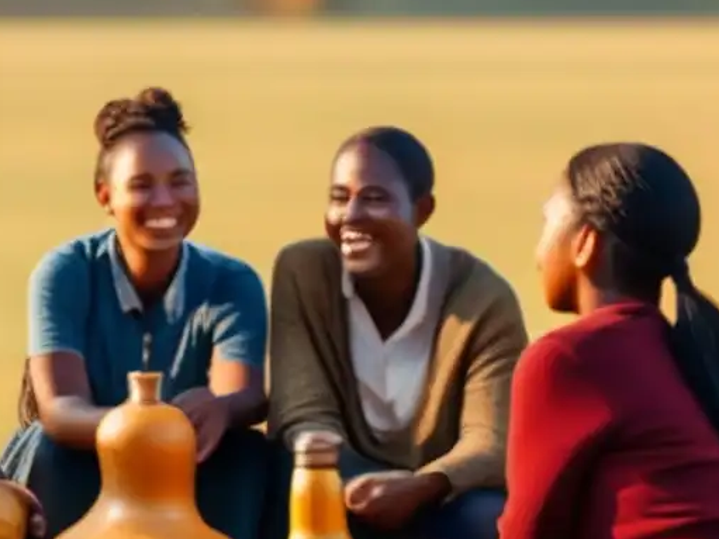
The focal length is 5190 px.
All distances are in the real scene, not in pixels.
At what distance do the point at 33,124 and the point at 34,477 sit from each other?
65.5 metres

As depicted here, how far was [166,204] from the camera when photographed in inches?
531

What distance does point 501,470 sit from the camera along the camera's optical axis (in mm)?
13313

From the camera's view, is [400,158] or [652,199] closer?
[652,199]

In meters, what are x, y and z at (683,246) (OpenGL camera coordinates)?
(0.71, 0.05, -11.36)

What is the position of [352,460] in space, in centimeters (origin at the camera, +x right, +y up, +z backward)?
(-2, -50, -1360)

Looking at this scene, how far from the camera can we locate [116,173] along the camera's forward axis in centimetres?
1361

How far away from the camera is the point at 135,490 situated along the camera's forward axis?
476 inches

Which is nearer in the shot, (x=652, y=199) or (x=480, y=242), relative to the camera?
(x=652, y=199)

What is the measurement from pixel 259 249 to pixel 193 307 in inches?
1001

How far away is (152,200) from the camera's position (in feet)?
44.3

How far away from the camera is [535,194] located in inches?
2054

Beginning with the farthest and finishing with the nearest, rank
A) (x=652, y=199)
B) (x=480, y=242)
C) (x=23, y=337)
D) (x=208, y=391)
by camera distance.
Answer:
1. (x=480, y=242)
2. (x=23, y=337)
3. (x=208, y=391)
4. (x=652, y=199)

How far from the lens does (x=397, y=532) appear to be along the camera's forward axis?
13506mm

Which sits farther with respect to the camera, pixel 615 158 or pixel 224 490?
pixel 224 490

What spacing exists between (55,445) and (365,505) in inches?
35.3

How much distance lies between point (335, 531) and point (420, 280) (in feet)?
8.48

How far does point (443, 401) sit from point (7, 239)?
98.8 ft

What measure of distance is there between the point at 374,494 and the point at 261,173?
44.8 metres

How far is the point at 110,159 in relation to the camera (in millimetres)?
13720

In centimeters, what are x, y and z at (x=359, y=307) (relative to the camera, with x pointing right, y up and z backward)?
(0, -10, -1375)

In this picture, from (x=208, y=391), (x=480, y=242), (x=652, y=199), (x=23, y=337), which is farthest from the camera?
(x=480, y=242)

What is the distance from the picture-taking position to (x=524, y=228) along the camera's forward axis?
43.9 meters
